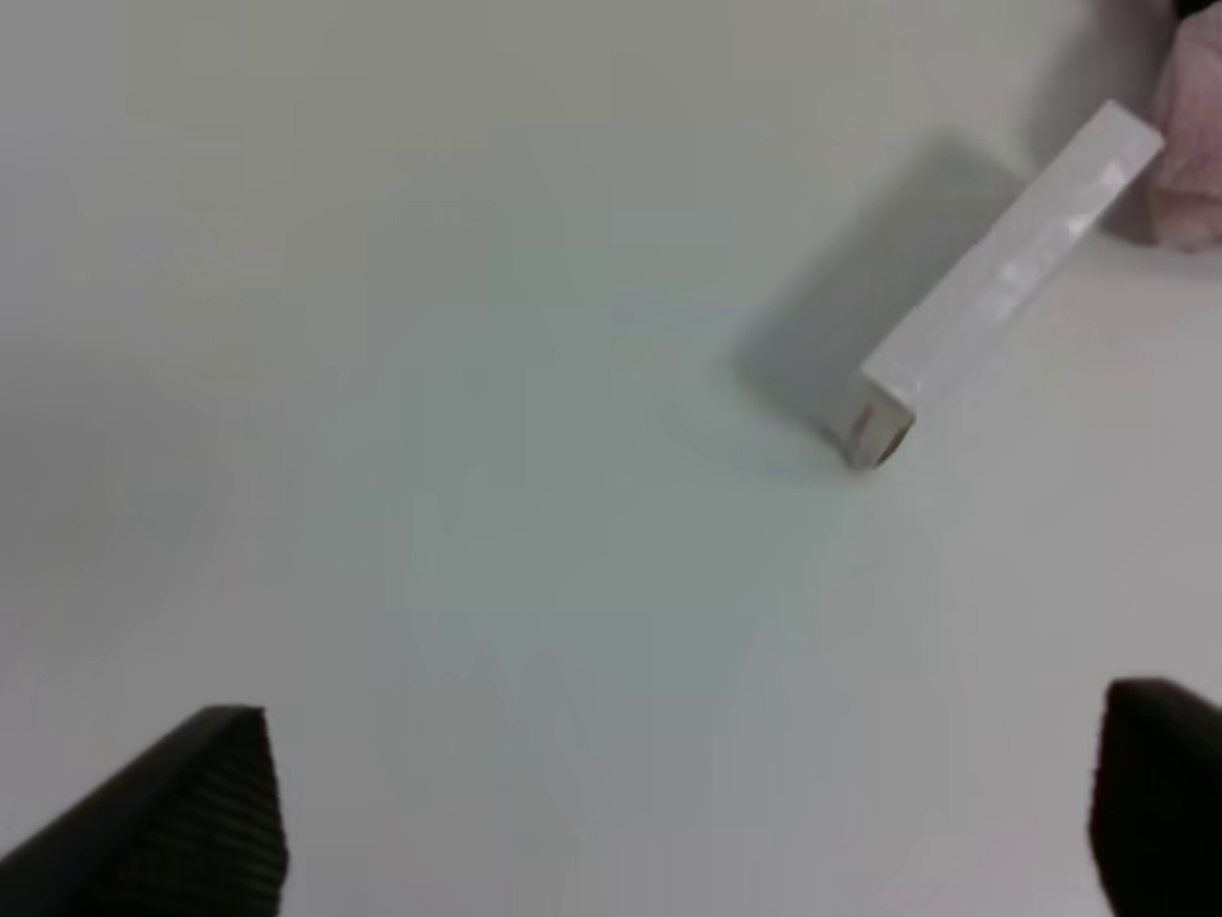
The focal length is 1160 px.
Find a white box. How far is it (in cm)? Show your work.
Pixel: (1005, 289)
Edge pixels: (841, 445), (1144, 123)
Size in pixels = sqrt((1144 - 841)^2 + (445 - 123)^2) = 442 px
Actual size: about 17.3 cm
Distance = focal length * actual size / size in pixels = 1160 * 17.3 / 442 = 45.4 cm
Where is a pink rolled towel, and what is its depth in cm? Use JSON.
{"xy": [1190, 134], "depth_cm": 46.6}
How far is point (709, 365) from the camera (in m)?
0.512
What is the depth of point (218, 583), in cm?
47.6
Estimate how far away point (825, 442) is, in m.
0.501
